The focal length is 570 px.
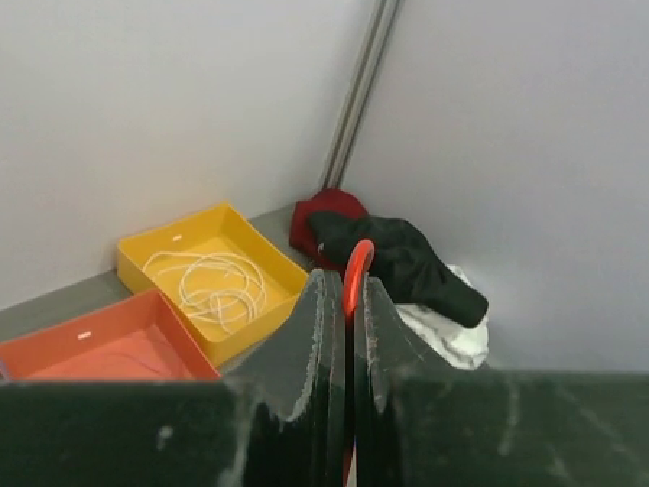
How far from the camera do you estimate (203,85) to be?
695mm

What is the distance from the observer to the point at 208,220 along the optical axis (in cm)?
84.9

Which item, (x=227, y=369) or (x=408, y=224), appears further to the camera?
(x=408, y=224)

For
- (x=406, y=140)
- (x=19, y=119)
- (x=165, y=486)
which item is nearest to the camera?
(x=165, y=486)

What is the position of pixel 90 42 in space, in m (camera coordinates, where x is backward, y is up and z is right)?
(-0.563, 0.199, -0.231)

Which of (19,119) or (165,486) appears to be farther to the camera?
(19,119)

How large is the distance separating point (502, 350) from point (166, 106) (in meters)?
0.60

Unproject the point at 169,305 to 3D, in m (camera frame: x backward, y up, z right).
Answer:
(-0.700, -0.074, -0.185)

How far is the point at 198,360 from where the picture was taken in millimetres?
674

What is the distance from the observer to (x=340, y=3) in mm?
764

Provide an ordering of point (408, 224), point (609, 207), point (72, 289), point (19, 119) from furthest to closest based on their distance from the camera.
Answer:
point (408, 224) → point (72, 289) → point (609, 207) → point (19, 119)

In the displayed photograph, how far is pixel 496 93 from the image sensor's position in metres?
0.75

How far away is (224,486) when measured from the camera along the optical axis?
3.1cm

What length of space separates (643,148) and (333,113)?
1.530 feet

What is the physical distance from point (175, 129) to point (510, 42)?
443mm

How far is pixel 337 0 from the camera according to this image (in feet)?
2.48

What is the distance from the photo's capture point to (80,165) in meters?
0.65

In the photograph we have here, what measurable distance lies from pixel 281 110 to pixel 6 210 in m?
0.38

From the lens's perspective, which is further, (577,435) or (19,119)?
(19,119)

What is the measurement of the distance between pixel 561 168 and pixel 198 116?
0.47 metres

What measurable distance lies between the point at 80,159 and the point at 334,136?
432 millimetres

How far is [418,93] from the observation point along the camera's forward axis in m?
0.84

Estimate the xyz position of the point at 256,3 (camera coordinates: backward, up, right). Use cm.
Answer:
(-66.9, 28.7, -8.1)
